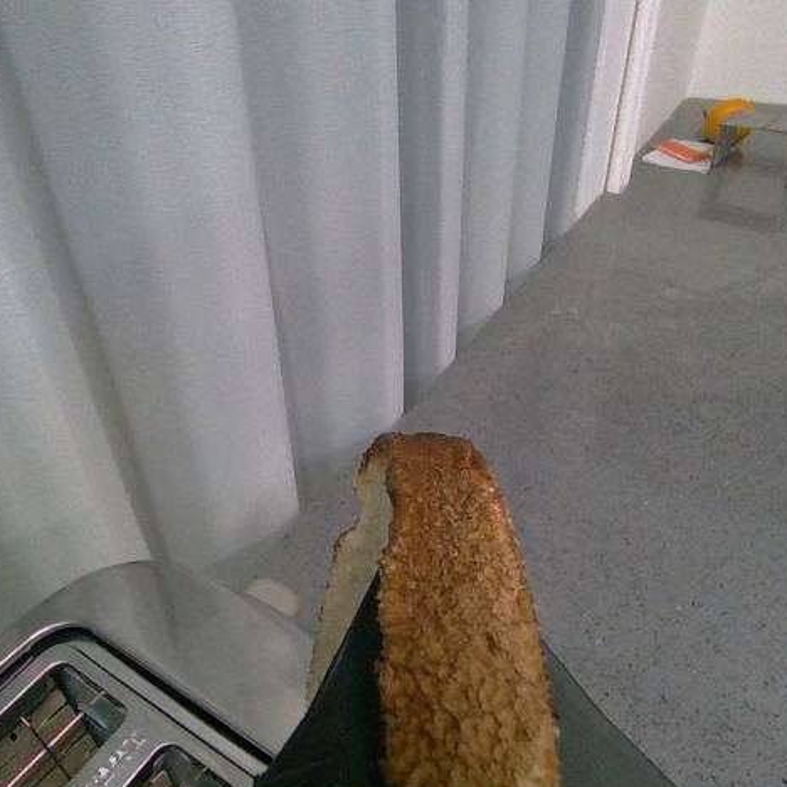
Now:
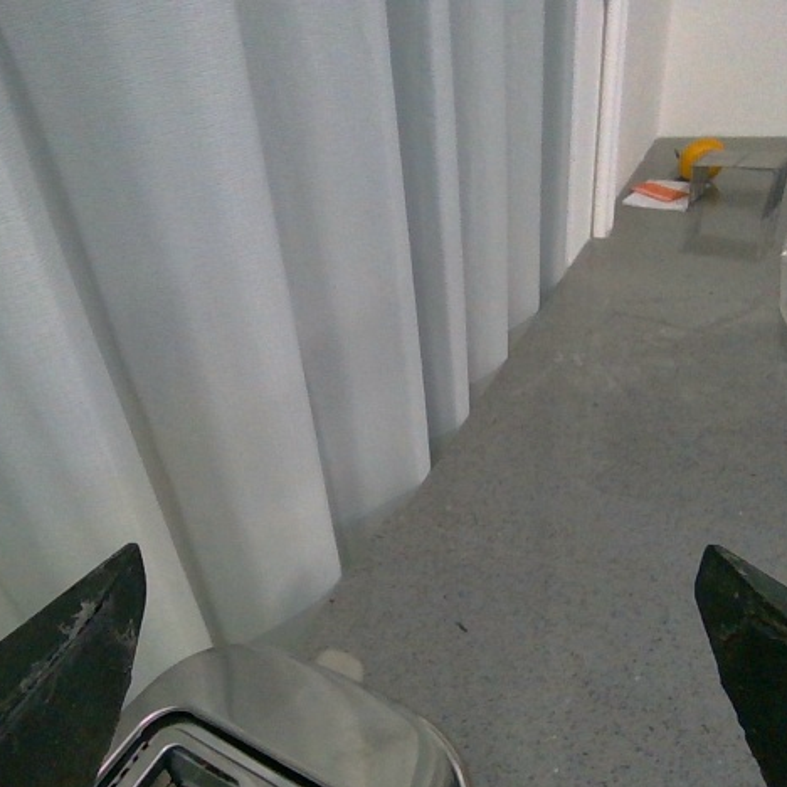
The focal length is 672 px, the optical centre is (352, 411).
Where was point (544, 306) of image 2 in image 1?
[546, 257]
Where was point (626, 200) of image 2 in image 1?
[645, 158]
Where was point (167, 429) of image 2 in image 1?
[115, 331]
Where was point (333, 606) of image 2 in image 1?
[288, 542]
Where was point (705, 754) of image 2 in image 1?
[659, 725]
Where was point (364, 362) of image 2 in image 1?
[343, 286]
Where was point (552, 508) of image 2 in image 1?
[529, 461]
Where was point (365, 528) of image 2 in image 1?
[331, 466]
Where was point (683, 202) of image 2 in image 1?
[705, 164]
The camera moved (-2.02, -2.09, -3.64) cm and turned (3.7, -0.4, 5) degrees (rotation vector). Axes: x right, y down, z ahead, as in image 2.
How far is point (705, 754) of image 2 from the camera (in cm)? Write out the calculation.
Same point in image 1: (659, 725)
Lens distortion: small
Without the rotation = (659, 725) rotated by (-3.7, 0.4, -5) degrees = (704, 751)
Disparity in y = 751 - 754 = -3 px, too small to triangulate
Depth: about 39.2 cm
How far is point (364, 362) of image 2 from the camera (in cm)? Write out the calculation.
Same point in image 1: (343, 286)
Lens distortion: small
Without the rotation = (343, 286) rotated by (-3.7, 0.4, -5) degrees = (339, 331)
Disparity in y = 331 - 362 = -31 px
Pixels from centre = 331 - 411 = -80 px
Depth = (focal length * move down - pixels from centre * move ahead) / disparity = (672 * (-2.09) - (-80) * (-3.64)) / (-31) = (-1404.48 - 291.2) / (-31) = -1695.68 / (-31) = 54.7 cm
